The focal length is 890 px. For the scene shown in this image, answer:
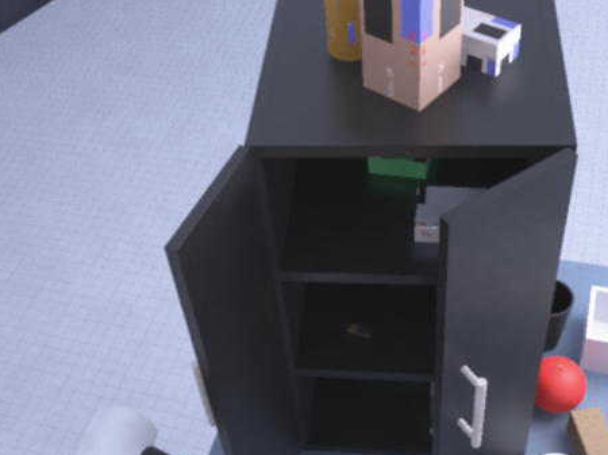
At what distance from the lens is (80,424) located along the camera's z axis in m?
2.313

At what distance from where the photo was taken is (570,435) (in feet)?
4.364

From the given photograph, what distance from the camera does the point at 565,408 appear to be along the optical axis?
1327 millimetres

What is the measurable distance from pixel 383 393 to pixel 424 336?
211mm

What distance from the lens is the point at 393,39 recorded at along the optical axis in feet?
2.926

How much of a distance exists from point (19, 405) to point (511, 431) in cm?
158.4

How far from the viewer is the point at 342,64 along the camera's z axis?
3.282 feet

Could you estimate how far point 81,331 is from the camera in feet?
8.300

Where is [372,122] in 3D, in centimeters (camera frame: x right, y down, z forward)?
(7.0, -10.9, 92.6)

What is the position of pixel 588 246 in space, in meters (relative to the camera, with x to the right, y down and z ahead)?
(0.809, 0.054, 2.594)

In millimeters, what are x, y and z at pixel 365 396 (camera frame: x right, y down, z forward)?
(95, 262, 1394)

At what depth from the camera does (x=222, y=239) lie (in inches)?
35.74

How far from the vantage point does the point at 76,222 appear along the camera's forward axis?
2.845m

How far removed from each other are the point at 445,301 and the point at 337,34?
312mm

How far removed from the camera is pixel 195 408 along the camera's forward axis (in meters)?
2.320
